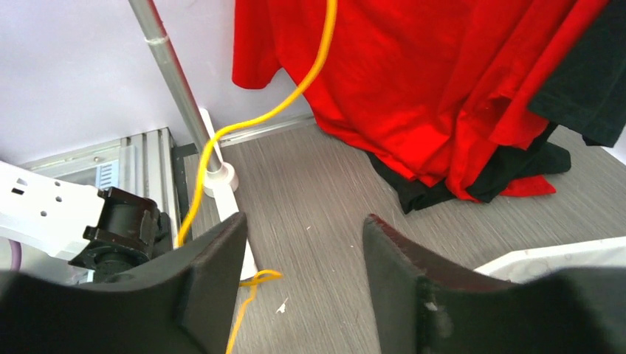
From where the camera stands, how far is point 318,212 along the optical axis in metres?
0.494

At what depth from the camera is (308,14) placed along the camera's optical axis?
450mm

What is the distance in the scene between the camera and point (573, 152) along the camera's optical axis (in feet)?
1.796

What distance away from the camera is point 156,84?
1.852 feet

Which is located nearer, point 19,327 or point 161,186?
point 19,327

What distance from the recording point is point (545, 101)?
0.982 ft

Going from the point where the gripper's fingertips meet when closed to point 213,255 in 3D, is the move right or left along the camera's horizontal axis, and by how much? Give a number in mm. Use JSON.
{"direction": "left", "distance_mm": 26}

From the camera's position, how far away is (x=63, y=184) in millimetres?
303

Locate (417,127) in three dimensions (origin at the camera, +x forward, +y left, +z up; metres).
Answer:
(0.479, -0.163, 0.080)

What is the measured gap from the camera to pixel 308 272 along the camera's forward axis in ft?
1.420

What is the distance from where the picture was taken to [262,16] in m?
0.485

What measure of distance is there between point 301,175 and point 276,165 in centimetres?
5.0

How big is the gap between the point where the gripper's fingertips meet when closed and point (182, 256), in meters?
0.067

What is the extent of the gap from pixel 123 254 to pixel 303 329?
0.219m

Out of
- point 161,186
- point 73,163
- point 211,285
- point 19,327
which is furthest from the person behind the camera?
point 73,163

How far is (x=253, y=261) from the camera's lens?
0.424 m

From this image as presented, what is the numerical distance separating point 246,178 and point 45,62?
1.162 ft

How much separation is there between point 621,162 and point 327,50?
1.729 feet

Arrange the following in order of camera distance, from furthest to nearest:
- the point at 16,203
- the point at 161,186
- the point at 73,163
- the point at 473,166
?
1. the point at 73,163
2. the point at 161,186
3. the point at 473,166
4. the point at 16,203

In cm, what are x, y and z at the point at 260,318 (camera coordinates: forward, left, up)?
(39.8, 6.0, -17.2)

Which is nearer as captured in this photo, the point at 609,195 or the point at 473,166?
the point at 473,166

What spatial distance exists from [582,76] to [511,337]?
33.4 centimetres

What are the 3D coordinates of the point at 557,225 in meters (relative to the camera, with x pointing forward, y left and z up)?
(0.459, -0.362, -0.065)

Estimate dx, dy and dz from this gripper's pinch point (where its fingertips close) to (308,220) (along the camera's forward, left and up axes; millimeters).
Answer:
(336, -3, -41)

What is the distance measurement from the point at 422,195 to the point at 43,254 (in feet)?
1.852

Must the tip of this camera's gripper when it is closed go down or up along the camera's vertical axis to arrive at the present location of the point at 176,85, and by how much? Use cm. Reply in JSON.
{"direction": "up", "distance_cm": 13.0}
